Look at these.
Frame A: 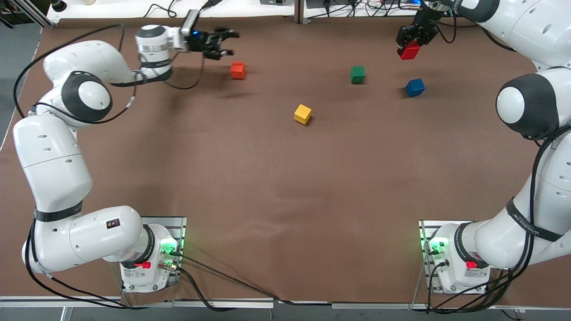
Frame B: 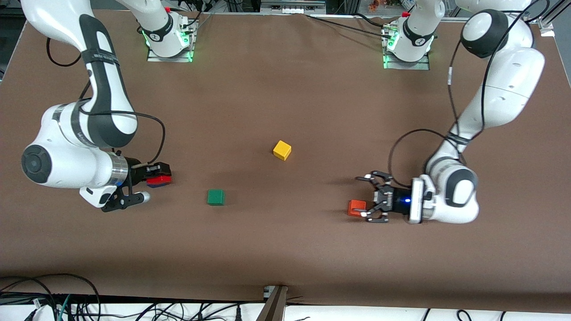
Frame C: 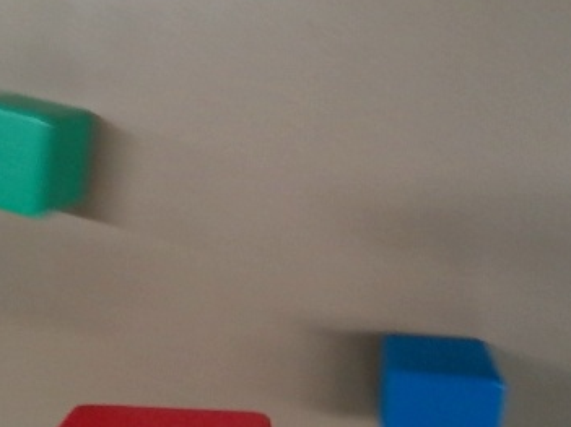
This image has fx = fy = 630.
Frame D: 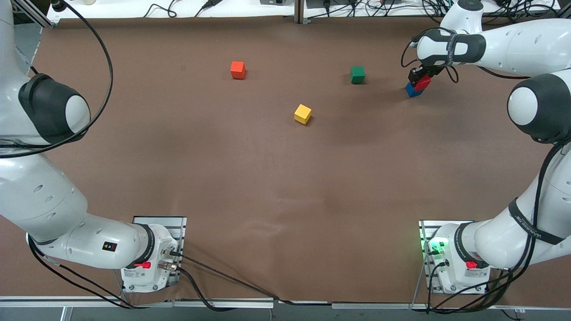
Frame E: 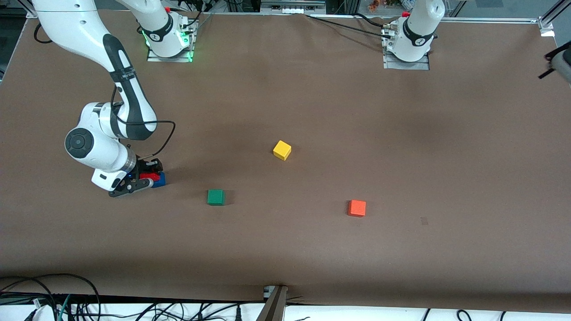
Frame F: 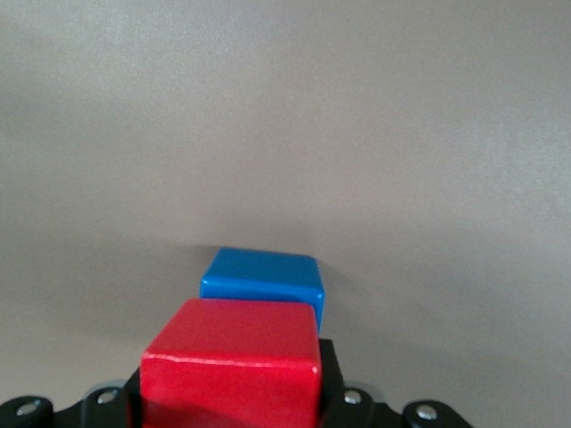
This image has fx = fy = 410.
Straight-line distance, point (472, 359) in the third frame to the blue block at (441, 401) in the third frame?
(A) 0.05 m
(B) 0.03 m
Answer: B
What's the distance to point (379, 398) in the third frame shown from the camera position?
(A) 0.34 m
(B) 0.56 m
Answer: A
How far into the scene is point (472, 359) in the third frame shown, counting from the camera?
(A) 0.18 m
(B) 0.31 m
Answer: B
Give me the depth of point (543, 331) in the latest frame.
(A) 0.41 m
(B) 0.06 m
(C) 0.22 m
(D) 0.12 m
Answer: C
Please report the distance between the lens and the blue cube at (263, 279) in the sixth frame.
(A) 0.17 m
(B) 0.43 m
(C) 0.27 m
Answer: A
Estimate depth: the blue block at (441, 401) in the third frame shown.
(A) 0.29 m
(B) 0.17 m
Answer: A
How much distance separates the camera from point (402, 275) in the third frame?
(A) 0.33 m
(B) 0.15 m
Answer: A
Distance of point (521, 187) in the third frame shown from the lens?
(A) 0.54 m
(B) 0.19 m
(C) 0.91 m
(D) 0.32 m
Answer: D
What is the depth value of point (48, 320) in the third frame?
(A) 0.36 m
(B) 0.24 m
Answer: A
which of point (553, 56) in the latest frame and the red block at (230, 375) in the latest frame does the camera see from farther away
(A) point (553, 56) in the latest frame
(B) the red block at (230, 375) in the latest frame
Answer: A
